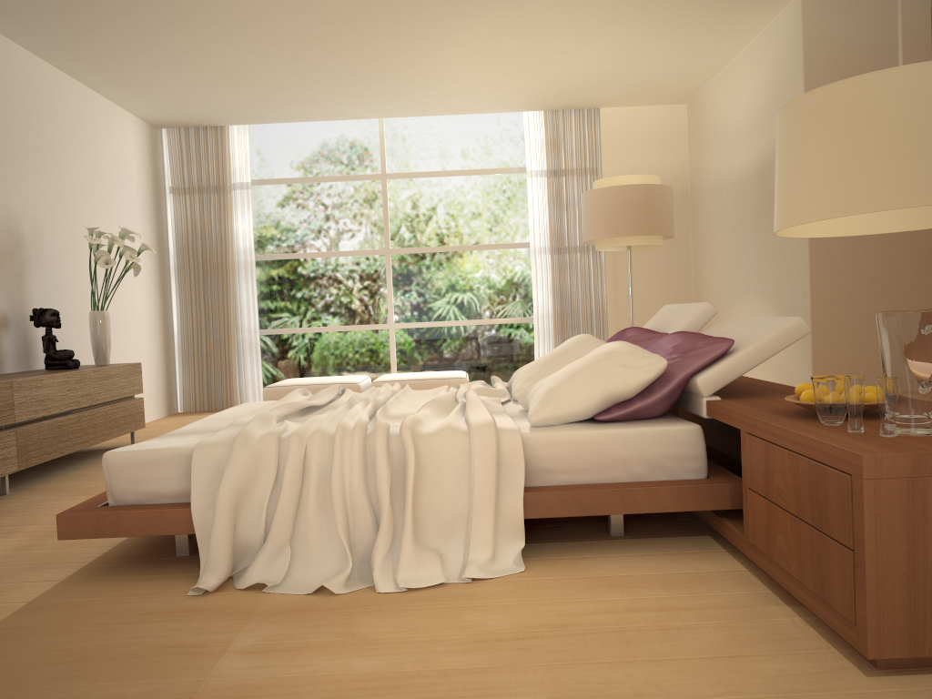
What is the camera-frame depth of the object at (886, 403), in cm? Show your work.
Edge pixels: (887, 376), (887, 437)
Physical size across the view ≈ 15.9 cm
Size in the image = 437 − 376 = 61 px
Focal length ≈ 810 px
Depth = focal length × physical size ÷ size in the image = 810 × 15.9 ÷ 61 = 211.1 cm
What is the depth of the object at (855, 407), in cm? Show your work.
Edge pixels: (855, 375), (855, 433)
Physical size across the view ≈ 15.8 cm
Size in the image = 433 − 375 = 58 px
Depth = focal length × physical size ÷ size in the image = 810 × 15.8 ÷ 58 = 220.7 cm
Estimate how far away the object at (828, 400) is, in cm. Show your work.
Edge pixels: (828, 374), (830, 425)
Physical size across the view ≈ 15.0 cm
Size in the image = √((830 − 828)² + (425 − 374)²) = 51 px
Depth = focal length × physical size ÷ size in the image = 810 × 15.0 ÷ 51 = 238.2 cm
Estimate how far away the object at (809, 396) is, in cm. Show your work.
Edge pixels: (794, 392), (876, 393)
Physical size across the view ≈ 26.3 cm
Size in the image = √((876 − 794)² + (393 − 392)²) = 82 px
Depth = focal length × physical size ÷ size in the image = 810 × 26.3 ÷ 82 = 259.8 cm
